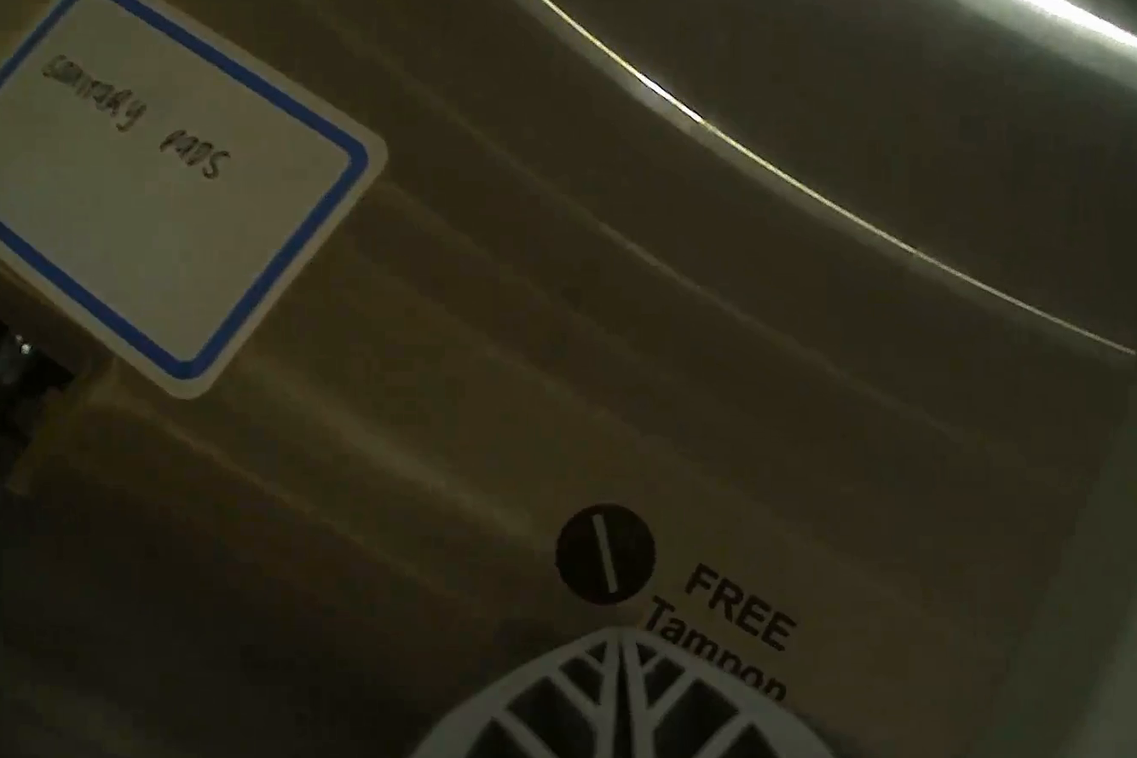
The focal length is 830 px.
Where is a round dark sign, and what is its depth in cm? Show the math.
Position in the image: (608, 552)
Endpoints: (606, 504), (606, 604)
Span in pixels = 604 - 504 = 100 px
Physical span ≈ 1.9 cm
Distance = focal length * physical span / span in pixels = 830 * 1.9 / 100 = 15.8 cm
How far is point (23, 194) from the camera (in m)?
0.150
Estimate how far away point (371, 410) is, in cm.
15.5
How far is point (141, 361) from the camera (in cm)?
15.0
